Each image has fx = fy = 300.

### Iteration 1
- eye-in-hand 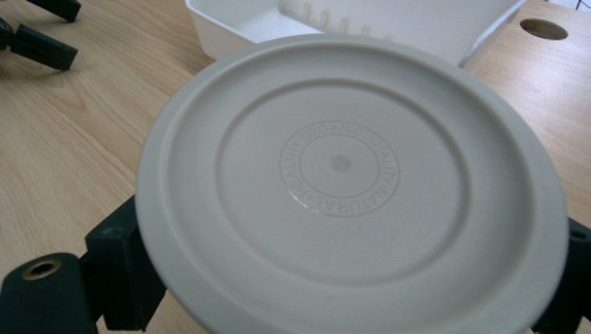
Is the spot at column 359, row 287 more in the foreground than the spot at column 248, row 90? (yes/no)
Yes.
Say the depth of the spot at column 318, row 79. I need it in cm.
Approximately 9.3 cm.

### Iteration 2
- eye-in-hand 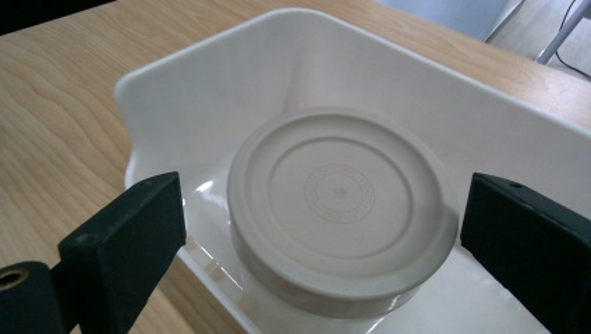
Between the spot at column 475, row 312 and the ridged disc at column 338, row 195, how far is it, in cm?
Approximately 12.0 cm.
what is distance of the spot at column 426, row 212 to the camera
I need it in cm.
Approximately 10.1 cm.

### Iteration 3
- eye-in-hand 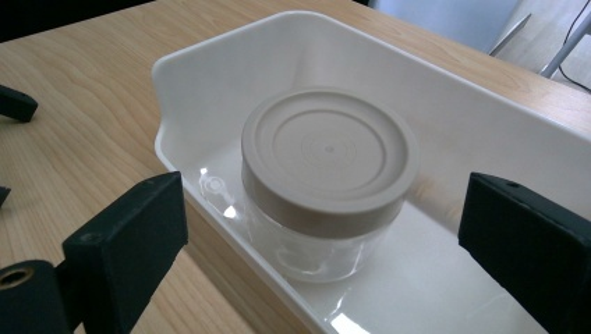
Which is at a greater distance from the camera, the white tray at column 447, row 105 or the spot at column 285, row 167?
The white tray at column 447, row 105.
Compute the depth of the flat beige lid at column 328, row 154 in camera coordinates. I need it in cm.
Approximately 13.7 cm.
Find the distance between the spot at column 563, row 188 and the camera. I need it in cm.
Approximately 15.6 cm.

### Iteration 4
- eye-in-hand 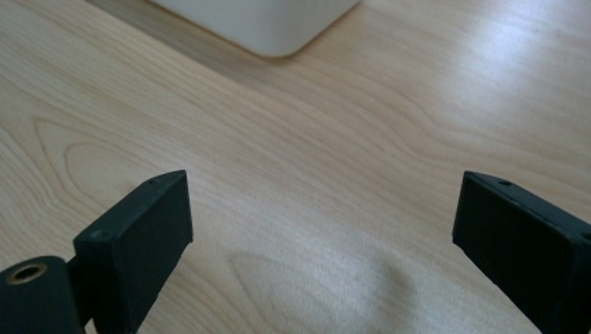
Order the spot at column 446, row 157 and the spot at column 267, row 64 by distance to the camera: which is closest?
The spot at column 446, row 157.
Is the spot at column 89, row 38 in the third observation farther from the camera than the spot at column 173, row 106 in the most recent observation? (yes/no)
Yes.
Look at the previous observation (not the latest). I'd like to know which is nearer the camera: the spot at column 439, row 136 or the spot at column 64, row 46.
The spot at column 439, row 136.
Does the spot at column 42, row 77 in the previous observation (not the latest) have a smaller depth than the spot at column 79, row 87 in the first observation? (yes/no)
No.
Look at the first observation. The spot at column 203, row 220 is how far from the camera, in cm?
Approximately 6.6 cm.
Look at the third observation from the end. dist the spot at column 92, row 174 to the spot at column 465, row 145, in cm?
Approximately 24.0 cm.
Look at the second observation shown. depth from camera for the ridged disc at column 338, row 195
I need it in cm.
Approximately 10.9 cm.
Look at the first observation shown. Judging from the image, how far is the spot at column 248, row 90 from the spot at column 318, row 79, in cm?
Approximately 2.2 cm.
